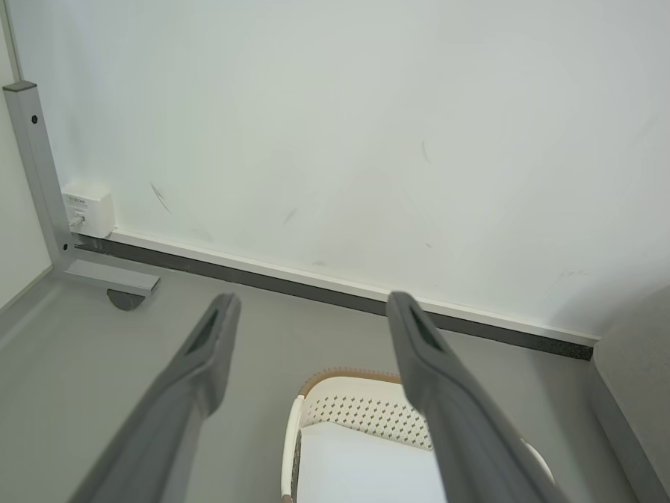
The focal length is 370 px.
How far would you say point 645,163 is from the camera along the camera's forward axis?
630 millimetres

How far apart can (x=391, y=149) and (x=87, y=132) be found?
1.844ft

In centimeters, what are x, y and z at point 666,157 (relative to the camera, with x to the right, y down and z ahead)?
(53.7, -15.3, 62.2)

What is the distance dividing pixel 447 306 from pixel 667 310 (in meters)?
0.356

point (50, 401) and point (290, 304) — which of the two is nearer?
point (50, 401)

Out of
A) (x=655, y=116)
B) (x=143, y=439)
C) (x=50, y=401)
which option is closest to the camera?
(x=143, y=439)

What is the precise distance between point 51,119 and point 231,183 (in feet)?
1.166

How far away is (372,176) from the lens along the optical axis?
67.2cm

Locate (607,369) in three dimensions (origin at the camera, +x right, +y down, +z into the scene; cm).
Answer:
(48.4, 21.0, 66.0)

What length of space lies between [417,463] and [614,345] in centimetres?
43.2

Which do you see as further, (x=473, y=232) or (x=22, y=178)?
(x=473, y=232)

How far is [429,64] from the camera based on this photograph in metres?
0.574

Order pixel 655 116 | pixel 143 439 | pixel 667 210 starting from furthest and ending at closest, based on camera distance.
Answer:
pixel 667 210
pixel 655 116
pixel 143 439

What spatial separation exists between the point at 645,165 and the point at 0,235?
1022 millimetres

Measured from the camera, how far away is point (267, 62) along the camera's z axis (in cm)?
58.2

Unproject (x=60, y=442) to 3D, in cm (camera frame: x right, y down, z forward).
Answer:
(-38.8, 27.0, 45.7)

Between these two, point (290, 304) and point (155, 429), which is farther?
point (290, 304)

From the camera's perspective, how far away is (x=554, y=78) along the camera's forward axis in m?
0.576

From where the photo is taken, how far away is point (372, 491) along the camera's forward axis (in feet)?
1.449

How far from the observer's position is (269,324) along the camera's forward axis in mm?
735

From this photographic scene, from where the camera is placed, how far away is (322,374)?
475mm

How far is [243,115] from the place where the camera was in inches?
24.65

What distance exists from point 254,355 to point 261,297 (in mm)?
161
